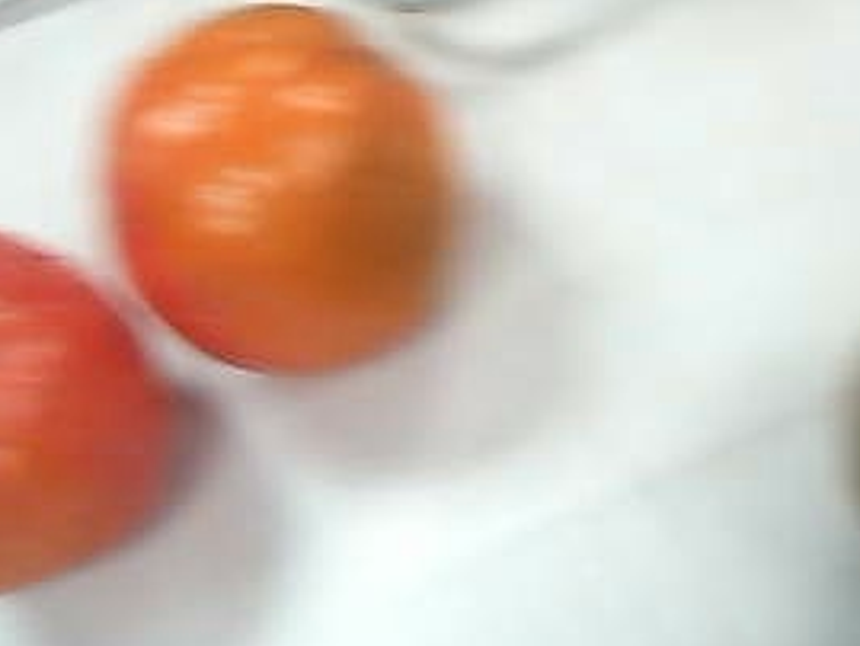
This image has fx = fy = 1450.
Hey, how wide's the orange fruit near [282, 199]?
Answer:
6.9 cm.
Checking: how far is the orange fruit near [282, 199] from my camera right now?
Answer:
27.9 cm.
